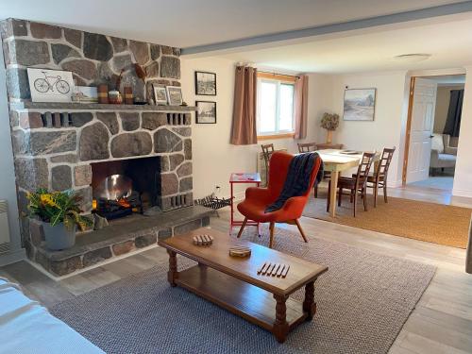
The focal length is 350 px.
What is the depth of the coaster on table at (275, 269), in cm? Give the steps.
Edge pixels: (259, 268), (288, 272)
Real size ≈ 18.7 cm
Size in pixels = sqrt((288 - 259)^2 + (272 - 268)^2) = 29 px
Depth = focal length * real size / size in pixels = 350 * 18.7 / 29 = 225.7 cm
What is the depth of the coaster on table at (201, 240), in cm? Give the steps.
Edge pixels: (192, 239), (213, 239)
Real size ≈ 15.9 cm
Size in pixels = 213 - 192 = 21 px
Depth = focal length * real size / size in pixels = 350 * 15.9 / 21 = 265.0 cm
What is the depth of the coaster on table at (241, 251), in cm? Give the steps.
Edge pixels: (228, 251), (251, 252)
Real size ≈ 15.7 cm
Size in pixels = sqrt((251 - 228)^2 + (252 - 251)^2) = 23 px
Depth = focal length * real size / size in pixels = 350 * 15.7 / 23 = 238.9 cm
